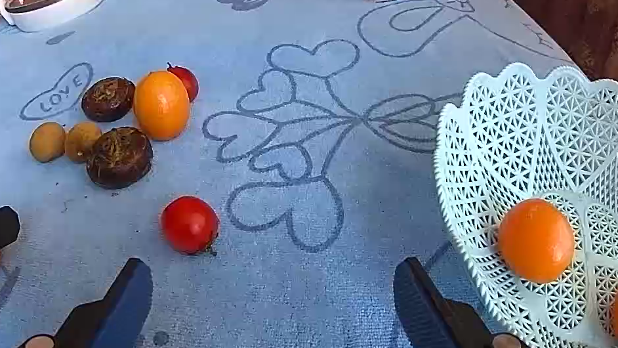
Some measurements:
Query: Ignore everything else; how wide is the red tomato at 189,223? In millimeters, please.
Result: 28 mm
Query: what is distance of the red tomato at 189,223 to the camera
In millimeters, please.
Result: 184 mm
